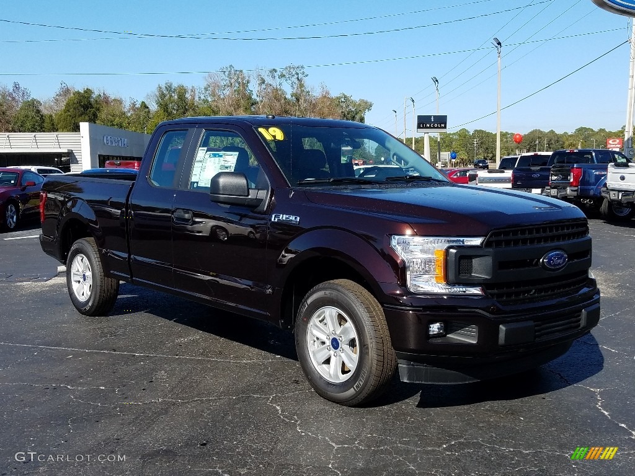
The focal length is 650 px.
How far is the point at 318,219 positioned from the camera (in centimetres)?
430

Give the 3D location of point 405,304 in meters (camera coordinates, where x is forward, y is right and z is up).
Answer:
(3.77, 0.51, -0.39)

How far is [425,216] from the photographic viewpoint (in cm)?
388

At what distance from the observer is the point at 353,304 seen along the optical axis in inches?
158

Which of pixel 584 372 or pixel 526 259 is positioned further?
pixel 584 372

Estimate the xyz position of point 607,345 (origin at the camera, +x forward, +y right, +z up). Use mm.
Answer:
(5695, 2549, -946)

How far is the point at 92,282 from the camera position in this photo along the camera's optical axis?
21.9ft

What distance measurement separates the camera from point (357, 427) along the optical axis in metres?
3.93

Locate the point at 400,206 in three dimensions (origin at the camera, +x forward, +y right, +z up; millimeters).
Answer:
(4035, 520, 199)

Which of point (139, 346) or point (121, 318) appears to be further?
point (121, 318)

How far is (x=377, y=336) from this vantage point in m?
3.93

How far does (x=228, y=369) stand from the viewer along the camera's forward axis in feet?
16.8

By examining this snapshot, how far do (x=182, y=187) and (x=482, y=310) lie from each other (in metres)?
2.82

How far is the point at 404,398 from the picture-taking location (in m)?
4.44

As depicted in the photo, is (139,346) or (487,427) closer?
(487,427)

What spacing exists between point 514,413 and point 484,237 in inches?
48.9

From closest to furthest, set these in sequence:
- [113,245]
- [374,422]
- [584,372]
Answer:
[374,422], [584,372], [113,245]

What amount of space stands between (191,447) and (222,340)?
7.67 ft

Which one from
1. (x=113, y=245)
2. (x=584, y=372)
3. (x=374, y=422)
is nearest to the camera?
(x=374, y=422)

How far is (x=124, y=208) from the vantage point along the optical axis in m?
6.01

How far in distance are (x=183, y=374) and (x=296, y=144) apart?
1.99 metres

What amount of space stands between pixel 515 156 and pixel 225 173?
27.8m

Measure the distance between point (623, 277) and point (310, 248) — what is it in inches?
246
